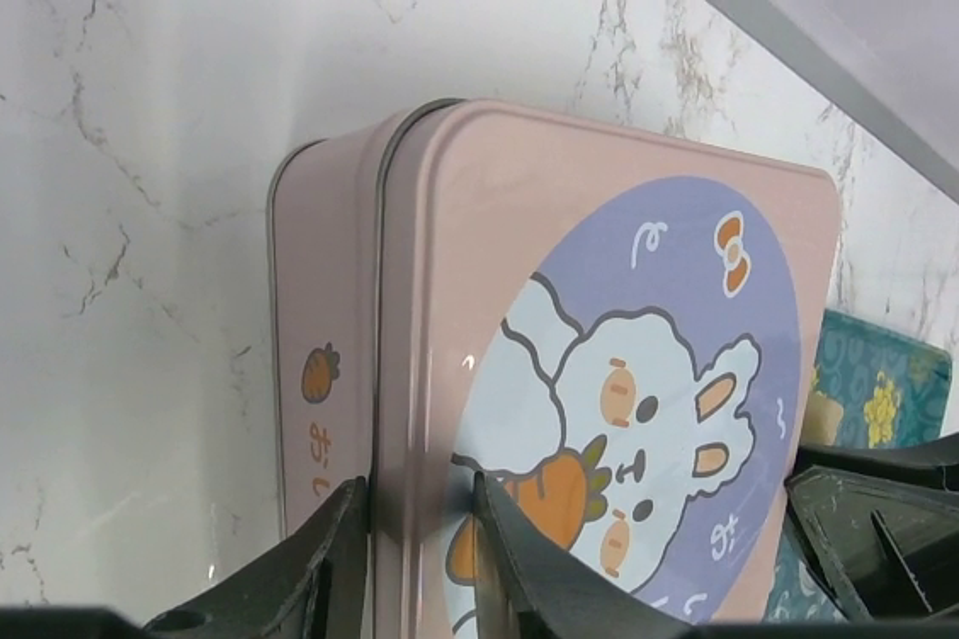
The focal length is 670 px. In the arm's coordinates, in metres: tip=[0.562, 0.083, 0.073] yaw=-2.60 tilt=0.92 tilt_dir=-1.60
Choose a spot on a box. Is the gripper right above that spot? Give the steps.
Box: at (572, 306)
Spot straight below the gripper: (417, 493)
Error right in the image ~ 0.039 m
Error up in the image ~ 0.041 m
Image right, in the arm's axes = (cos(yaw), sin(yaw)) = (cos(-2.60), sin(-2.60)) = (-0.857, -0.516)
Image up, in the arm's axes = (-sin(yaw), cos(yaw)) = (0.516, -0.857)
Move = error right * image right + error up * image up = 0.039 * (-0.857, -0.516) + 0.041 * (0.516, -0.857) = (-0.012, -0.055) m
Goal = tip + move = (0.562, 0.083) + (-0.012, -0.055) = (0.550, 0.028) m
Length of the move = sqrt((-0.012)**2 + (-0.055)**2) = 0.056 m
Lined up (within 0.02 m)? 0.056 >= 0.02, so no
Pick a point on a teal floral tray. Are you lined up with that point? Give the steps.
Teal floral tray: at (888, 381)
Spot straight below the gripper: (417, 493)
Error right in the image ~ 0.438 m
Error up in the image ~ -0.008 m (as if seen from straight overhead; perspective puts the point's pixel above the landing spot)
Image right, in the arm's axes = (cos(yaw), sin(yaw)) = (cos(-2.60), sin(-2.60)) = (-0.857, -0.516)
Image up, in the arm's axes = (-sin(yaw), cos(yaw)) = (0.516, -0.857)
Move = error right * image right + error up * image up = 0.438 * (-0.857, -0.516) + (-0.008) * (0.516, -0.857) = (-0.379, -0.219) m
Goal = tip + move = (0.562, 0.083) + (-0.379, -0.219) = (0.183, -0.136) m
Length of the move = sqrt((-0.379)**2 + (-0.219)**2) = 0.438 m
Lined up (within 0.02 m)? 0.438 >= 0.02, so no
